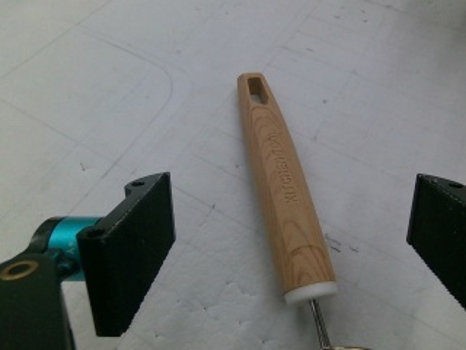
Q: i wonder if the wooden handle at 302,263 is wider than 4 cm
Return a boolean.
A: False
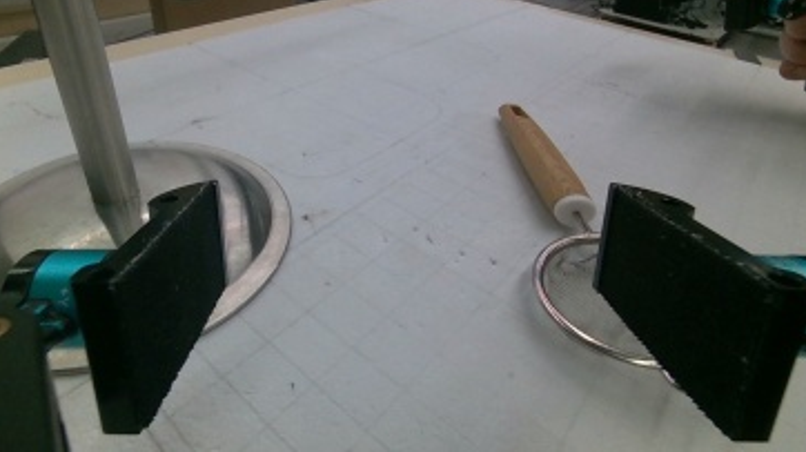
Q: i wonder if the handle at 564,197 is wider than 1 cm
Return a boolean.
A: True
